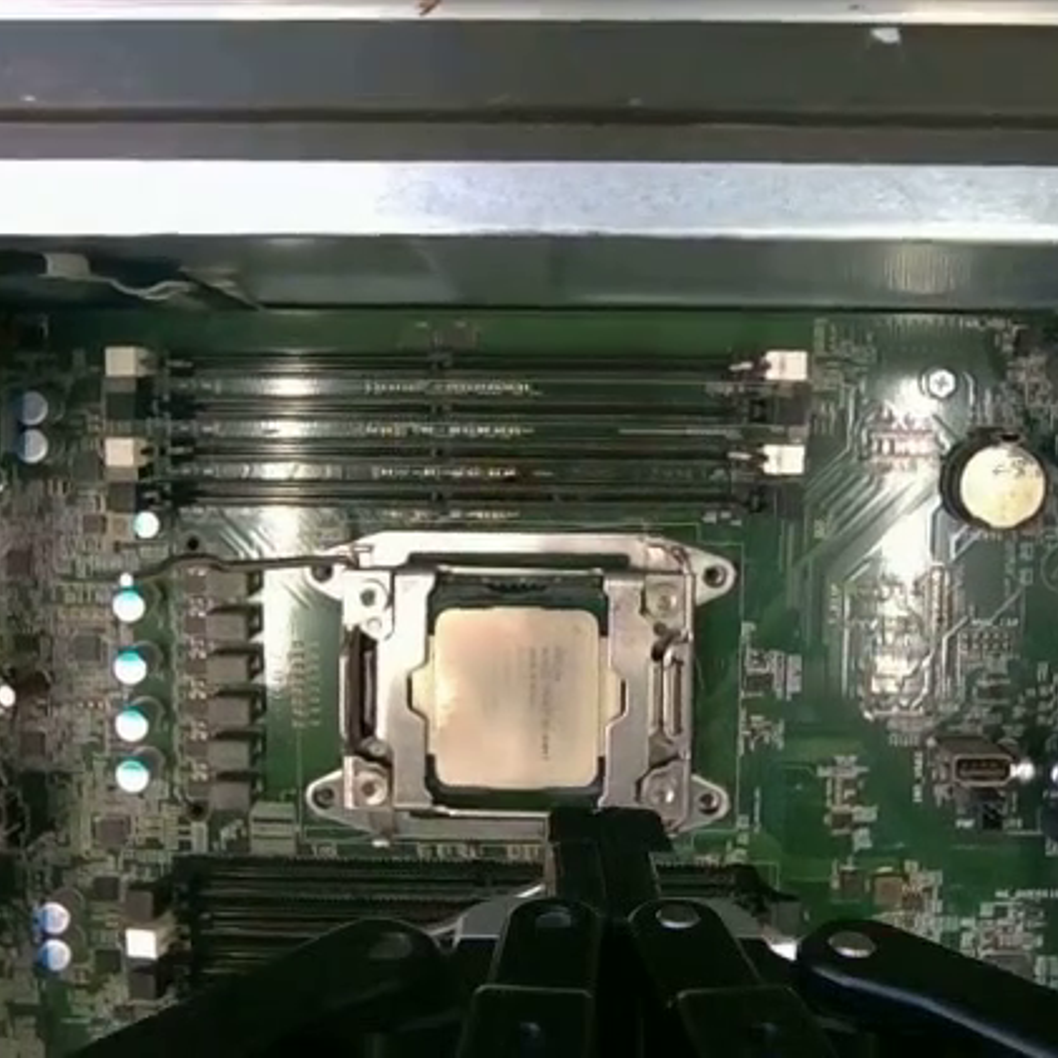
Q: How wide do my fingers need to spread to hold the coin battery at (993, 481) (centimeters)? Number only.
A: 2.4
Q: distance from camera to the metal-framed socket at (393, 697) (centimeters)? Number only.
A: 23.8
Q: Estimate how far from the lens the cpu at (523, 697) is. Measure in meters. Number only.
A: 0.236
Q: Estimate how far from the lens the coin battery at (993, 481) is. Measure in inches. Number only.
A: 9.2
